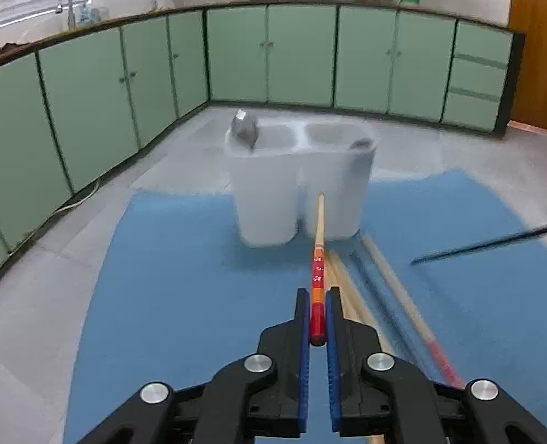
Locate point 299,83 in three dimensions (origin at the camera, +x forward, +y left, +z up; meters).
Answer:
(2.130, -0.158, 0.940)

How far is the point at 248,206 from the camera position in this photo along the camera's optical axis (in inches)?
13.69

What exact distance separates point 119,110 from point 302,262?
156.6 centimetres

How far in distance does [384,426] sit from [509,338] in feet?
0.936

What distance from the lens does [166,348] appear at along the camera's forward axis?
0.282m

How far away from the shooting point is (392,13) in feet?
5.327

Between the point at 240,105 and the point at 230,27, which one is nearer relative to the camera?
the point at 230,27

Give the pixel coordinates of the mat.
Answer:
[185, 276]

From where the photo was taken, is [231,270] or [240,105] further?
[240,105]

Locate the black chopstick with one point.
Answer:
[490,245]

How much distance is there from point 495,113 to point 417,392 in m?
2.298

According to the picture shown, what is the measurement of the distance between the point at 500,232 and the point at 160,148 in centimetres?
184.1

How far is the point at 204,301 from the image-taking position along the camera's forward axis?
325 mm

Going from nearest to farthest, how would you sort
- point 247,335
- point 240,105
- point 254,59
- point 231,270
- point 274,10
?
1. point 247,335
2. point 231,270
3. point 274,10
4. point 254,59
5. point 240,105

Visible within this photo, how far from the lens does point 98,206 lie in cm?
140.8

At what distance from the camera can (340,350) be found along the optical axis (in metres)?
0.085

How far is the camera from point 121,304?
0.323 metres

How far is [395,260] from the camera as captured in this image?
0.357 metres

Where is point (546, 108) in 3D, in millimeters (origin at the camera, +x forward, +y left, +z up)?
(1949, -2210, 931)
